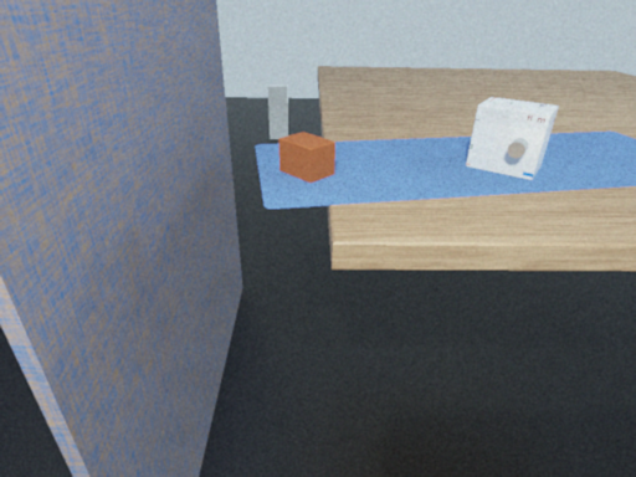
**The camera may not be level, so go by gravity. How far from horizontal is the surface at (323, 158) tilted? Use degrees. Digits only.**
90

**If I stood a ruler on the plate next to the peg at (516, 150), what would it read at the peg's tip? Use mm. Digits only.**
19

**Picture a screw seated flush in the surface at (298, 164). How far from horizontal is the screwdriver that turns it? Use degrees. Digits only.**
0

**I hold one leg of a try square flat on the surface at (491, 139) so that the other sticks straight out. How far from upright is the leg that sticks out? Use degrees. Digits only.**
90

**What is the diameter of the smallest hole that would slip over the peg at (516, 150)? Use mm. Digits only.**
19

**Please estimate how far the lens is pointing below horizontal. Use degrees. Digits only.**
30

